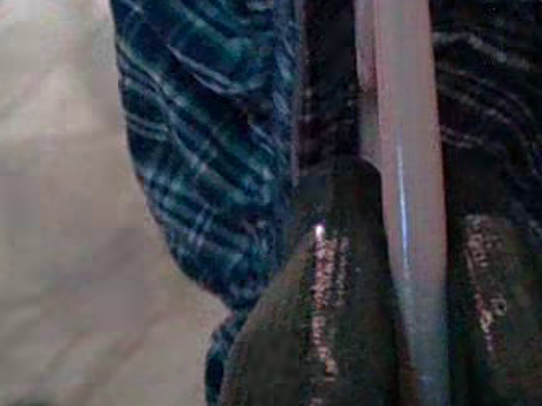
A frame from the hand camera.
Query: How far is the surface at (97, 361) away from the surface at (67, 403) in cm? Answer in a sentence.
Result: The vector from the surface at (97, 361) to the surface at (67, 403) has a length of 5.5 cm.
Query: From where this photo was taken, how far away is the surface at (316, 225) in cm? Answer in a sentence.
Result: The surface at (316, 225) sits 6.9 cm from the camera.
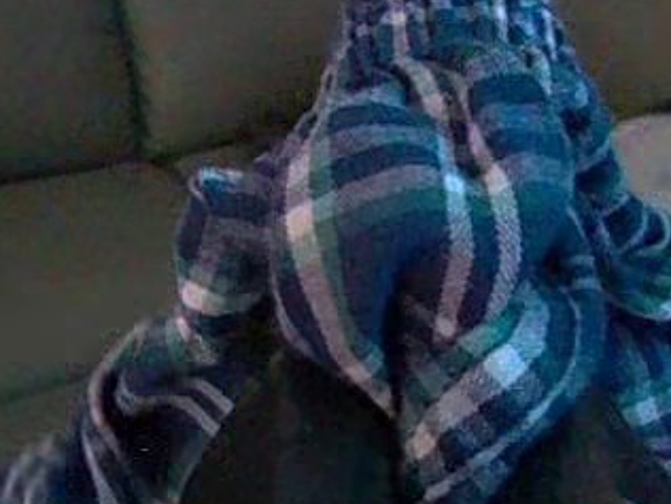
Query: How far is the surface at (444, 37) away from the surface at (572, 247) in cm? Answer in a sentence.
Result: The vector from the surface at (444, 37) to the surface at (572, 247) has a length of 2.9 cm.
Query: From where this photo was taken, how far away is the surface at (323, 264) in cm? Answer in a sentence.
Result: The surface at (323, 264) sits 6.7 cm from the camera.
